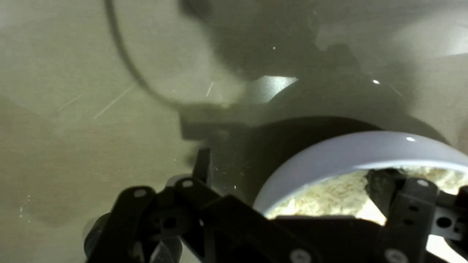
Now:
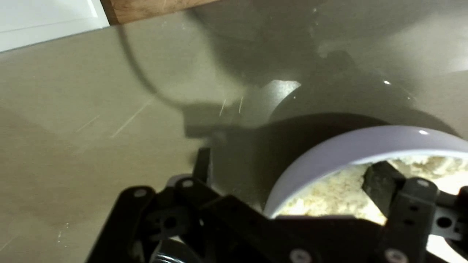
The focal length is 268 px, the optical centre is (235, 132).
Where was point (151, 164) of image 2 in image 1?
[117, 127]
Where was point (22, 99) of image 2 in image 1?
out of view
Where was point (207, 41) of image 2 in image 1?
out of view
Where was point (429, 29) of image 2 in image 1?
out of view
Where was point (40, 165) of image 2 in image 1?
out of view
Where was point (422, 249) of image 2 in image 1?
on the gripper
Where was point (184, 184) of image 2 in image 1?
on the gripper
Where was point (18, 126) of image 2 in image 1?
out of view
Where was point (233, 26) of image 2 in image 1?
out of view
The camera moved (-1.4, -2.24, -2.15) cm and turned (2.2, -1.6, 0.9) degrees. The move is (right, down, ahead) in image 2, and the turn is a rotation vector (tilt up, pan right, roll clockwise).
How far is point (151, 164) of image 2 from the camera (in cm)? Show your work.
Same point in image 1: (117, 127)
Lens distortion: small
Corrected for the turn = (117, 127) rotated by (-2.2, 1.6, -0.9) degrees = (126, 139)
Disparity in x = 126 - 151 = -25 px
Pixels from centre = 126 - 235 = -109 px
Depth = (focal length * move right - pixels from centre * move ahead) / disparity = (268 * (-1.4) - (-109) * (-2.15)) / (-25) = (-375.2 - 234.35) / (-25) = -609.55 / (-25) = 24.4 cm
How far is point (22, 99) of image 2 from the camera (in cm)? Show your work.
Same point in image 1: out of view, so can't triangulate
Estimated depth ≈ 21.9 cm
